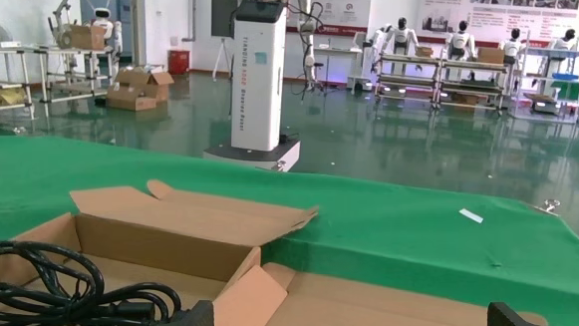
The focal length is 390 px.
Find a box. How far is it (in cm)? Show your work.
Position in the image: (488, 56)
Edges: (479, 54), (503, 56)
Size in the image = √((503 − 479)² + (56 − 54)²) = 24 px
Actual size ≈ 33.9 cm
Depth = focal length × actual size ÷ size in the image = 390 × 33.9 ÷ 24 = 550.9 cm
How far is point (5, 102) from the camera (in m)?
3.899
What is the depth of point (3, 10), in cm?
434.4
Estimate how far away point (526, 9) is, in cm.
579.7
